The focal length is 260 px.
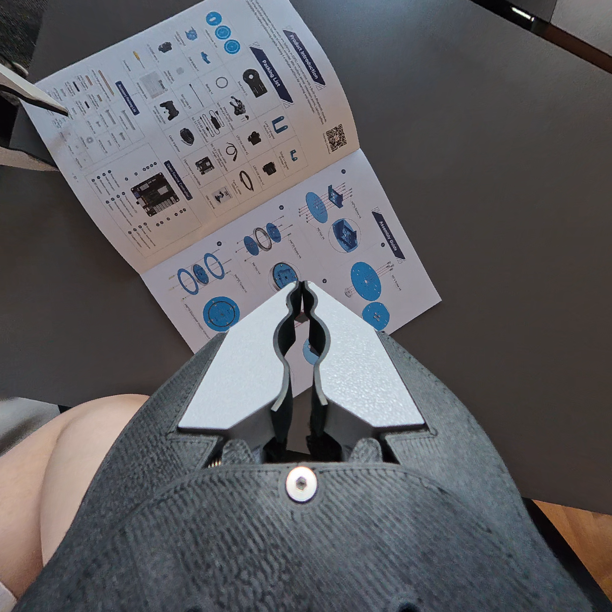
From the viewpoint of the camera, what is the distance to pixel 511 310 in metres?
0.335

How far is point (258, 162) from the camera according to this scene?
0.884 feet

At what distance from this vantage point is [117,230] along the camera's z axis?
0.254 meters

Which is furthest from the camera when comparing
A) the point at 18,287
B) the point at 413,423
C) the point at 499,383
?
the point at 499,383

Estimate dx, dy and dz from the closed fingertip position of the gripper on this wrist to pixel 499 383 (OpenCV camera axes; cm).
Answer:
(25.5, 11.6, 18.4)

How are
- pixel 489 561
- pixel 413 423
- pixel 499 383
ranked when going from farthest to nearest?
pixel 499 383 > pixel 413 423 > pixel 489 561

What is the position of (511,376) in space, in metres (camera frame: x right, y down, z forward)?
(0.271, 0.093, 0.339)

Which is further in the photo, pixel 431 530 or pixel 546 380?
pixel 546 380

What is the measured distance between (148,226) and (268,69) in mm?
202

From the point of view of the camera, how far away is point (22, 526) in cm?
21.2

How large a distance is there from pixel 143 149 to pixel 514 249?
443 millimetres

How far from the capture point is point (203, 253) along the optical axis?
0.280 metres

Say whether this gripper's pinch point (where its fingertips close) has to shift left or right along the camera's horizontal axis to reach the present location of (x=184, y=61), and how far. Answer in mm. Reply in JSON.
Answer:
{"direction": "left", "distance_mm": 121}

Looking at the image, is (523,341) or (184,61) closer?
(184,61)

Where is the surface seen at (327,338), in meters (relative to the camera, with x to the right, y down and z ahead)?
(0.008, 0.012, 0.093)

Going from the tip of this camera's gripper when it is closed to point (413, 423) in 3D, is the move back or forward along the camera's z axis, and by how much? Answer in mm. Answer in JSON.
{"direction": "back", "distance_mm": 88}

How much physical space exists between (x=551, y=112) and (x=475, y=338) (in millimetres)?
305

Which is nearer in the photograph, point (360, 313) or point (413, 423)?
point (413, 423)

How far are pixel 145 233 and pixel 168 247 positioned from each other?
24mm

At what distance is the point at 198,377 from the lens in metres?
0.078

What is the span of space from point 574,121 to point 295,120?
0.369 m

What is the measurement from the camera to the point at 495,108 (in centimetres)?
31.7

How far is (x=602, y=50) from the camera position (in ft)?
1.094

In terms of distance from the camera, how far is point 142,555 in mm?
42

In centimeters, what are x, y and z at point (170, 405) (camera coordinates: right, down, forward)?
(-3.7, 2.7, 7.0)

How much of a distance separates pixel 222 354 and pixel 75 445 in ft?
0.831

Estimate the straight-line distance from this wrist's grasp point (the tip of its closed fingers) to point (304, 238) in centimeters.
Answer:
15.4
